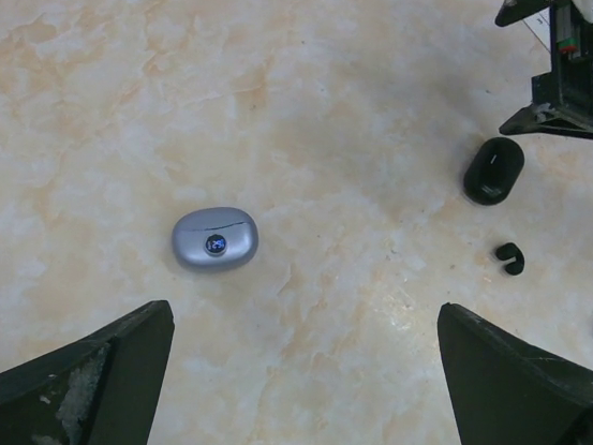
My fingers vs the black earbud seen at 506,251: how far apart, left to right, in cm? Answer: right 16.5 cm
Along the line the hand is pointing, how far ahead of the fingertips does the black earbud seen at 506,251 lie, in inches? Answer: 6.4 in
